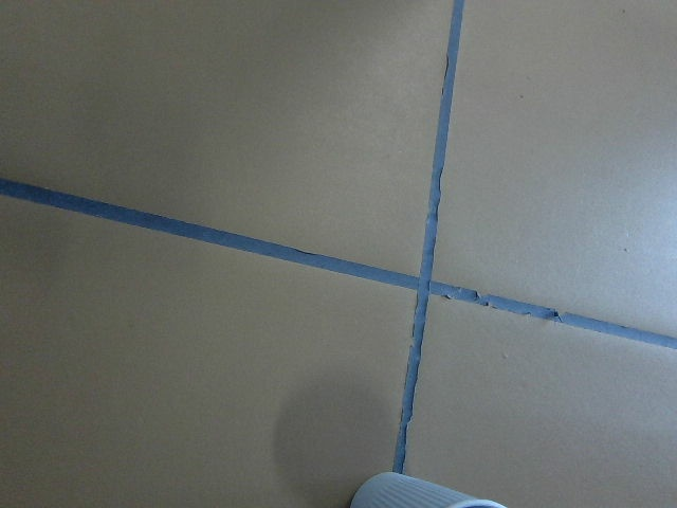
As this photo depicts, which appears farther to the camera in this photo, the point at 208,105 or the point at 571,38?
the point at 571,38

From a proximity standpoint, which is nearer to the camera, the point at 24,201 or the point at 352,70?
the point at 24,201

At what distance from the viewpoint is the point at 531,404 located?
39.6cm

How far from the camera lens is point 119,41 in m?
0.328

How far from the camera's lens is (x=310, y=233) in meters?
0.354

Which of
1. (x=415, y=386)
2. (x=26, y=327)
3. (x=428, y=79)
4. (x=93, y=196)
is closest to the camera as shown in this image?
(x=26, y=327)

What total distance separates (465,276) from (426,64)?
178 mm

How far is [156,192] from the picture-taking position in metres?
0.324

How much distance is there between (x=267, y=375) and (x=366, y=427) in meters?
0.081

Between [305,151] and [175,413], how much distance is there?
19.9 centimetres

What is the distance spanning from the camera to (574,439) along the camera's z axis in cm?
40.5

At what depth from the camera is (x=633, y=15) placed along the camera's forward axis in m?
0.495

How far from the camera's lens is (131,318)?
1.014 ft

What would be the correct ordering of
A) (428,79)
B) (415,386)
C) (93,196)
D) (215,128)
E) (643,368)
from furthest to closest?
(643,368) → (428,79) → (415,386) → (215,128) → (93,196)

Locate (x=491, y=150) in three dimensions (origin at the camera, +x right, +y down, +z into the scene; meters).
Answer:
(0.129, -0.090, 0.415)

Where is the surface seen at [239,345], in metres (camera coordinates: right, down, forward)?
(-0.066, 0.059, 0.328)

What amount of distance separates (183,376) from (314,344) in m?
0.089

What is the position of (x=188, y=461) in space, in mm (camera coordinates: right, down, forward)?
(-94, 129, 309)

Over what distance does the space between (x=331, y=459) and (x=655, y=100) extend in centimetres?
46.2

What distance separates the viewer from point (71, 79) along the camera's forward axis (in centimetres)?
31.6

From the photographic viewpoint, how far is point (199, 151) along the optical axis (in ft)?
1.103

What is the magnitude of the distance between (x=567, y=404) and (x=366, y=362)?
0.600ft

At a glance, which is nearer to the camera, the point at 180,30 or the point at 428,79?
the point at 180,30
